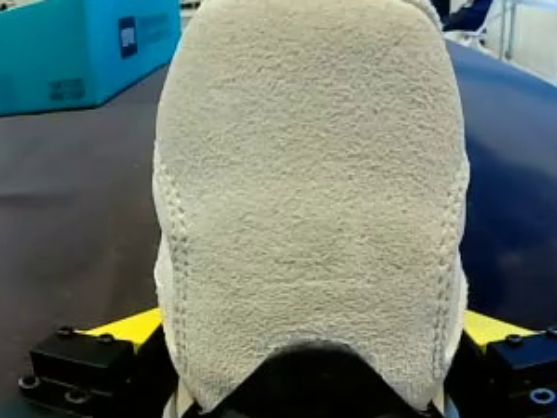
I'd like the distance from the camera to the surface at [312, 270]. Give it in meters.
0.064 m.

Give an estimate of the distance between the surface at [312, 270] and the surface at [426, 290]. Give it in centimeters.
My estimate is 2.1 cm.

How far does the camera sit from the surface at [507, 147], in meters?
Estimated at 0.283 m.

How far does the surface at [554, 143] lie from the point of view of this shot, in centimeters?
28.9 cm or so.

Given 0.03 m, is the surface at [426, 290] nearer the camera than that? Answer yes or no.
no

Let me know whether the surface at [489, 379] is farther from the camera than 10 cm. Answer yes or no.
no

